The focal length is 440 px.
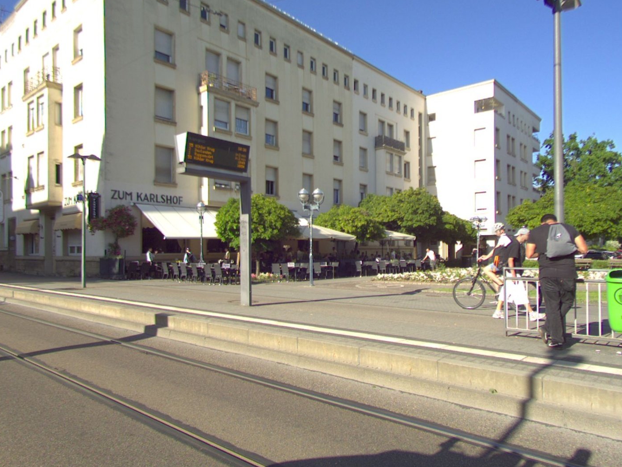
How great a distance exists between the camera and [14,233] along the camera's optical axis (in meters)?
33.0

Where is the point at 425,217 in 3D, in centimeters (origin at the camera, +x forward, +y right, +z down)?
(3281, 849, -113)

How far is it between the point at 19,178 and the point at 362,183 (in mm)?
27075

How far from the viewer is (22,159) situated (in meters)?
30.8

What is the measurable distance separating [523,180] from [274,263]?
4015 cm

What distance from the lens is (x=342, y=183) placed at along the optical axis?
126 ft

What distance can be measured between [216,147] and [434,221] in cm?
2648

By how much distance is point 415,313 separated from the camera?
29.5ft

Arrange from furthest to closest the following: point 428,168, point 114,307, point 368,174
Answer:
point 428,168, point 368,174, point 114,307

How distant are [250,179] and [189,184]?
17.7 metres

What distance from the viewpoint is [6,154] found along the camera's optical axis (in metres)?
33.3

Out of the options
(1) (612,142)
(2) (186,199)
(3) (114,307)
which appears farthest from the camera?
(1) (612,142)

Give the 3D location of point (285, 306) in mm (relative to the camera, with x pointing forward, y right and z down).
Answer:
(9888, -567, 1603)

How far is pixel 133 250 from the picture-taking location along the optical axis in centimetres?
2366

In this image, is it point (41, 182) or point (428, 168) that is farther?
point (428, 168)

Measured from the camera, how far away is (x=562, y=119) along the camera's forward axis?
5761 millimetres

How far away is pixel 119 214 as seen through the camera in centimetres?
2227

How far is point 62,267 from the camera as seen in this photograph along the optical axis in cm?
2585

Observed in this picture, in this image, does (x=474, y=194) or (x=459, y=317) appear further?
(x=474, y=194)

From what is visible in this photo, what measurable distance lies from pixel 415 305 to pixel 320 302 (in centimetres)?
236

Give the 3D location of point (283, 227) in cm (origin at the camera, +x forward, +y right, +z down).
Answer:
(2174, -135, -25)

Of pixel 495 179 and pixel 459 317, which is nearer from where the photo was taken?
pixel 459 317

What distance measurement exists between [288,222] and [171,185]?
8.04 metres
